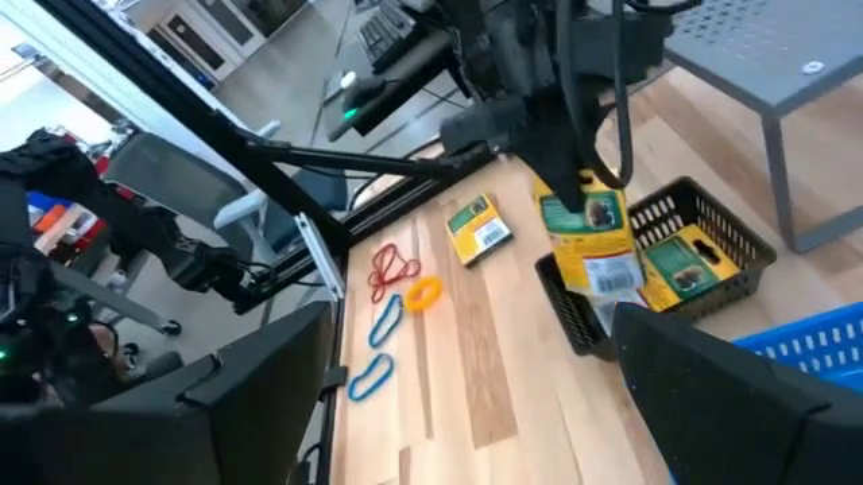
Question: Describe the move, relative to the hand, that would put the fingertips at the blue bin at 816,344. Answer in inches.
Answer: right 9.0; down 3.8; forward 5.3

